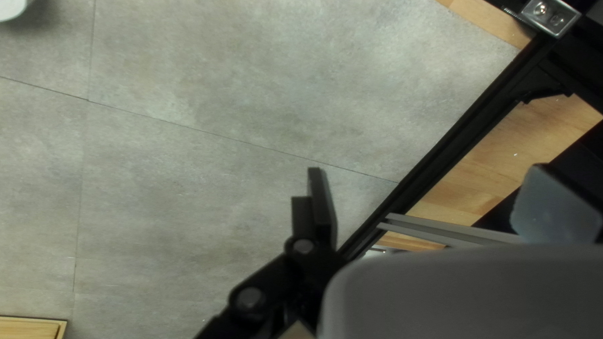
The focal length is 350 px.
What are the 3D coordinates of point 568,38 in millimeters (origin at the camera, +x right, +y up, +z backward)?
(191, 94, -253)

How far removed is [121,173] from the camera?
31.6 centimetres

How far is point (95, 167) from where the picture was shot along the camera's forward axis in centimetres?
30.7

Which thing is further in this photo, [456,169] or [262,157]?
[456,169]

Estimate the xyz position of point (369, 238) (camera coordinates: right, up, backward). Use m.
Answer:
(0.081, -0.082, -0.415)

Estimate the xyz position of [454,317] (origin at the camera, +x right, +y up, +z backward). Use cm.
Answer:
(3.0, -2.9, -6.8)

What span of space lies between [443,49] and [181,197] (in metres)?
0.269

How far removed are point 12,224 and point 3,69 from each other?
186 millimetres

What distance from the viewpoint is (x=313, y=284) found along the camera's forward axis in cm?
9.5

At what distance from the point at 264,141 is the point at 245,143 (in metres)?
0.017

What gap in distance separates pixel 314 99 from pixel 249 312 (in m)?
0.218

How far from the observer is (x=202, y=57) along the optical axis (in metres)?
0.250

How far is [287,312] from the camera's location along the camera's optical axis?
0.105 metres

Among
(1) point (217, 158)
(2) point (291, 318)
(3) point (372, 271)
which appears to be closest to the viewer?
(3) point (372, 271)

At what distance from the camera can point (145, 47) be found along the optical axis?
239 mm

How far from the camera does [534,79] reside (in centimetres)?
27.1

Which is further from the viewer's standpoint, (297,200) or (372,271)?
(297,200)

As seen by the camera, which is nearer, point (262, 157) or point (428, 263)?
point (428, 263)

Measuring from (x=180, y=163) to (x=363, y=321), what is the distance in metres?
0.278

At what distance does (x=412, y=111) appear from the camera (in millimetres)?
309

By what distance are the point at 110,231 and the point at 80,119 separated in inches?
5.87

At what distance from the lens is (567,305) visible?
0.069 m

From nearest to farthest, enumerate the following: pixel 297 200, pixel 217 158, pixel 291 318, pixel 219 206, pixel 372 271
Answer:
pixel 372 271, pixel 291 318, pixel 297 200, pixel 217 158, pixel 219 206
